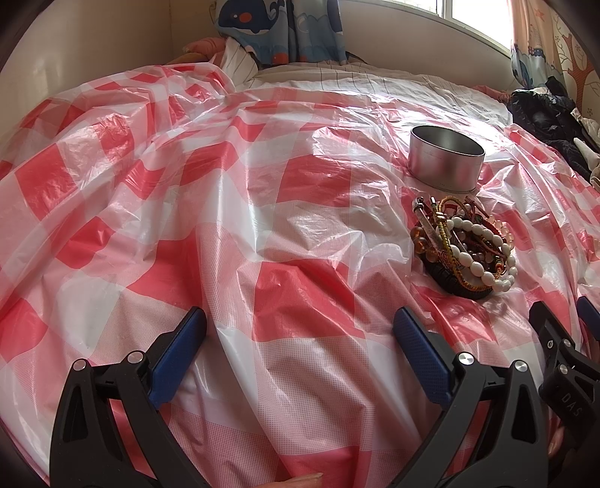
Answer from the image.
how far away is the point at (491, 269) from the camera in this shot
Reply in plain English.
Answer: From the lens, the point at (491, 269) is about 5.0 inches away.
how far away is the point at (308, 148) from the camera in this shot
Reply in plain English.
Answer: From the lens, the point at (308, 148) is about 8.4 inches away.
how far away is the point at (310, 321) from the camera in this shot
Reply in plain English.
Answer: From the lens, the point at (310, 321) is about 4.0 inches away.
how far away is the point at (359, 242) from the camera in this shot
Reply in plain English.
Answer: From the lens, the point at (359, 242) is about 5.8 inches away.
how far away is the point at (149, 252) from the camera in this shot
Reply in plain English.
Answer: From the lens, the point at (149, 252) is about 6.1 inches away.
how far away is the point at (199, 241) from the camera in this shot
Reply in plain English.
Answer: From the lens, the point at (199, 241) is about 4.9 inches away.
